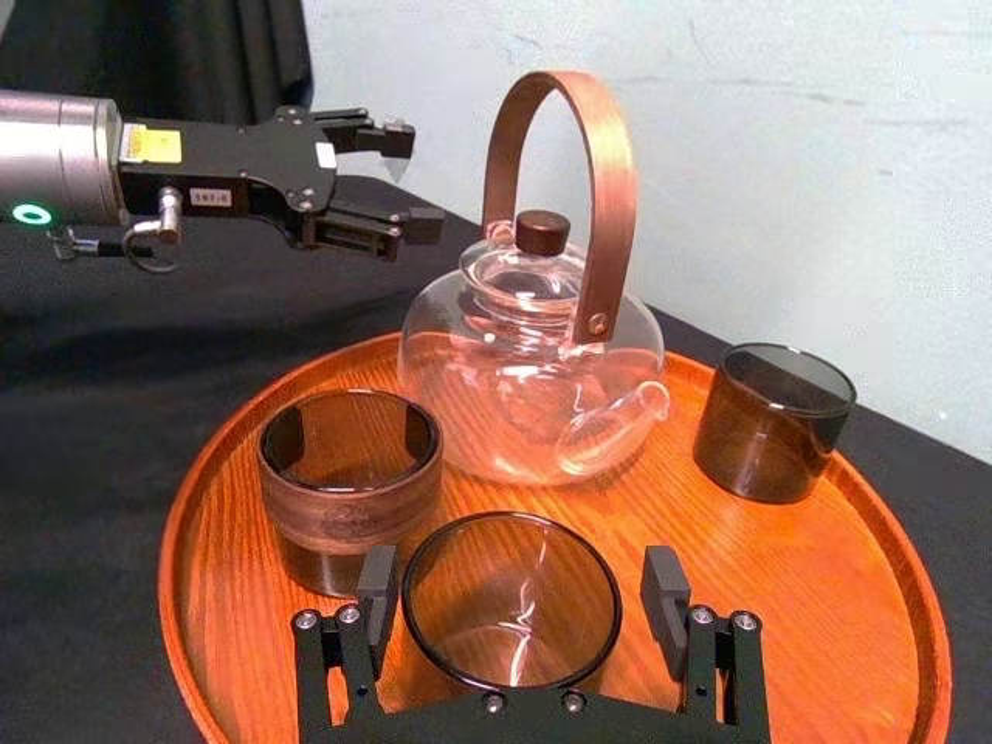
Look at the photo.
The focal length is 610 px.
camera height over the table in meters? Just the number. 0.209
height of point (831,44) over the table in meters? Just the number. 0.207
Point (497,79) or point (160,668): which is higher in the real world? point (497,79)
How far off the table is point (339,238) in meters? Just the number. 0.104
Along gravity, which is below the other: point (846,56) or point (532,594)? point (532,594)
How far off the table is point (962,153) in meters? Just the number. 0.160
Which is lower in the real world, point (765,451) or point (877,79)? point (765,451)
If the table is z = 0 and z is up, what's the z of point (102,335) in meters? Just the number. 0.000
